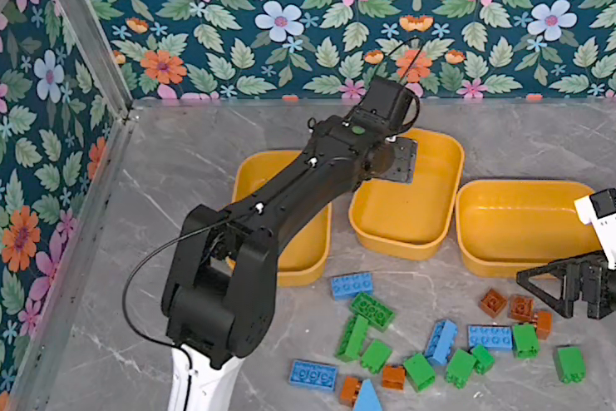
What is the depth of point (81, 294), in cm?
97.8
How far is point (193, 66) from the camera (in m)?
1.19
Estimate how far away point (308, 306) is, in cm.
95.2
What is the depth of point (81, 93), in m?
1.14
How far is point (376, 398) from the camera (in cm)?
83.5
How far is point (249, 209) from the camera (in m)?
0.59
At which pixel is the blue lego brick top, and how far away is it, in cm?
(347, 286), 95.6 cm
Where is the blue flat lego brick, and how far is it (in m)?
(490, 337), 0.898 m
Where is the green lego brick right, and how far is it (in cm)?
(571, 364), 89.1 cm
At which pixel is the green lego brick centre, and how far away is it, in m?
(524, 335), 0.896 m
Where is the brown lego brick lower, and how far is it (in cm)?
(394, 376), 87.5 cm
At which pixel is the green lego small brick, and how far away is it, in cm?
(460, 363), 86.9 cm
